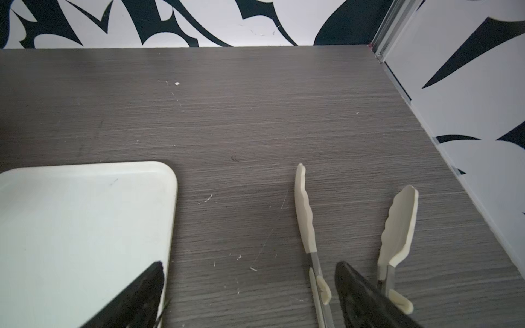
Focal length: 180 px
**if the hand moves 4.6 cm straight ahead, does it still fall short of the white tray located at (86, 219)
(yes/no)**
yes

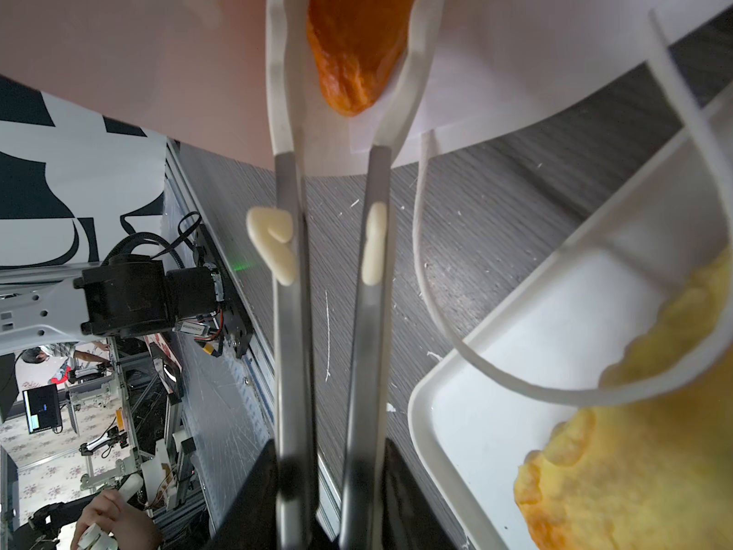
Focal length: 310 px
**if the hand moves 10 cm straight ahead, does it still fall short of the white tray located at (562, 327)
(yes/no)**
no

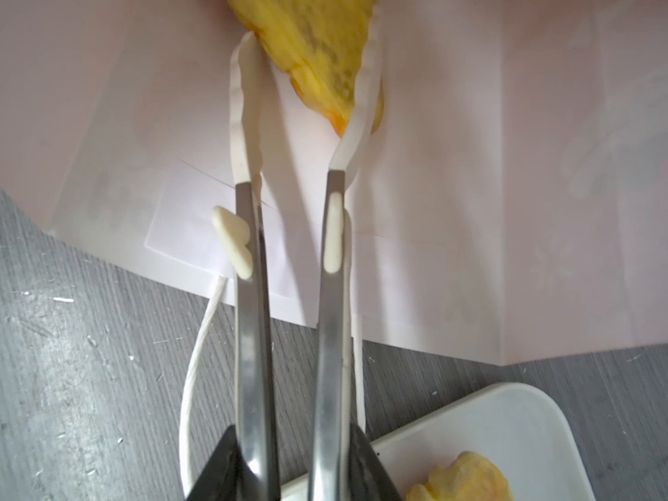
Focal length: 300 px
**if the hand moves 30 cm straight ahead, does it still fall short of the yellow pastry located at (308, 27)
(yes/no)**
no

